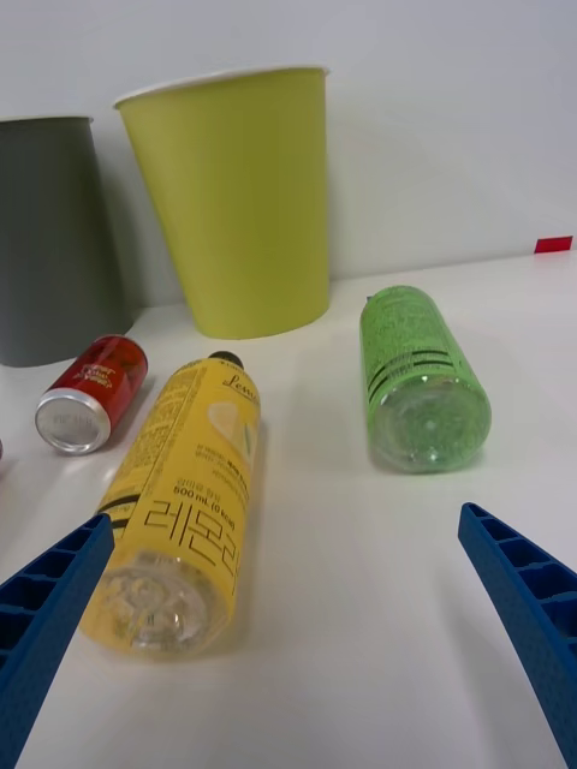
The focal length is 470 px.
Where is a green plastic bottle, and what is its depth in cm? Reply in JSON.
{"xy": [421, 399], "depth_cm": 23.9}
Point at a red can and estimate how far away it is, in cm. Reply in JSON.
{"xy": [84, 406], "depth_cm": 31.7}
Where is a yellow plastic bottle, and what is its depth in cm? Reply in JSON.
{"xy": [179, 511], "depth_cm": 17.5}
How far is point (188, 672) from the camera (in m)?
0.182
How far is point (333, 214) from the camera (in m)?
0.590
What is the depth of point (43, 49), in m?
0.501
